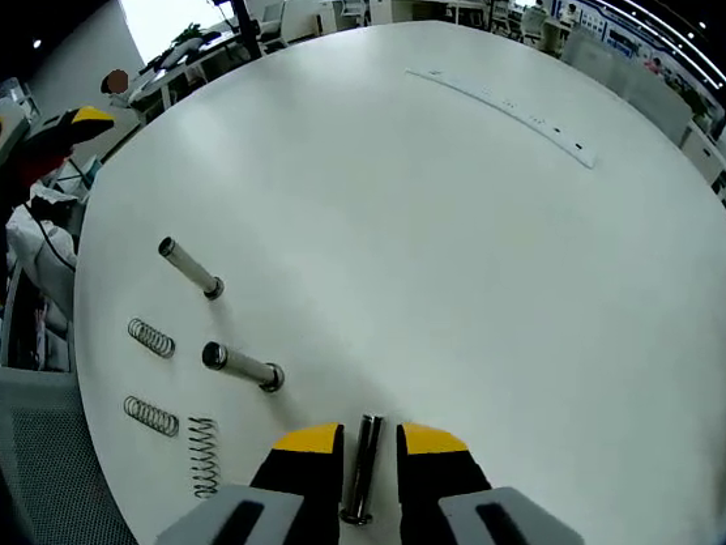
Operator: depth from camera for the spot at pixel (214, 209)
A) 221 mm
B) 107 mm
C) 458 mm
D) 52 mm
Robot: A) 221 mm
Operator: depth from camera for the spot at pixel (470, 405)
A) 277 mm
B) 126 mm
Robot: B) 126 mm
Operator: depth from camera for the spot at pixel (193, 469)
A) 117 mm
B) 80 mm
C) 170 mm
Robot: A) 117 mm
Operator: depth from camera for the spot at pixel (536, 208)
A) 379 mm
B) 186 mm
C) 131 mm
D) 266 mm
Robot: B) 186 mm
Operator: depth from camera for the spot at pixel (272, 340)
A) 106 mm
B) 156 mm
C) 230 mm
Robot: B) 156 mm
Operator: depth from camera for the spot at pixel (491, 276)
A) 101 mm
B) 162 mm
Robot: B) 162 mm
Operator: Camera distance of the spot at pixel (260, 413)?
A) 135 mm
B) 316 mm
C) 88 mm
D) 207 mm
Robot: A) 135 mm
